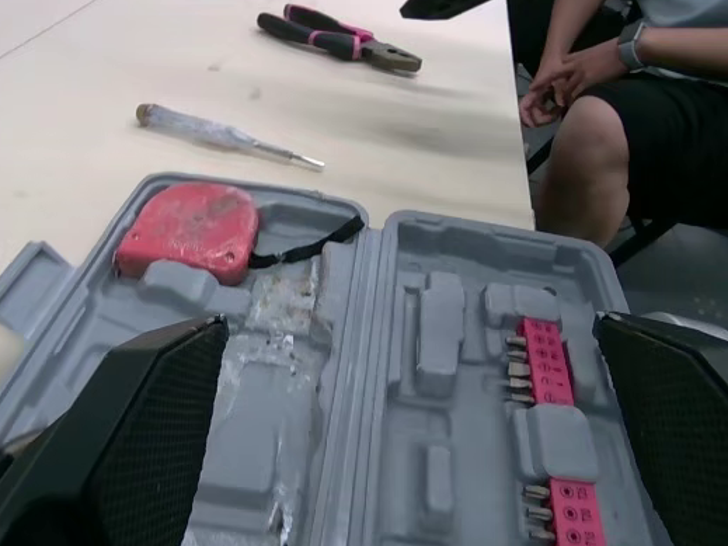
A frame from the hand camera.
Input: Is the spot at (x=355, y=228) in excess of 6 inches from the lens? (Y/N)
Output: Y.
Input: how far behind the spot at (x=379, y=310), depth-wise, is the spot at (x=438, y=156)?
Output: 5.4 inches.
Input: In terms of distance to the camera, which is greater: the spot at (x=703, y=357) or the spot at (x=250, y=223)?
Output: The spot at (x=250, y=223).
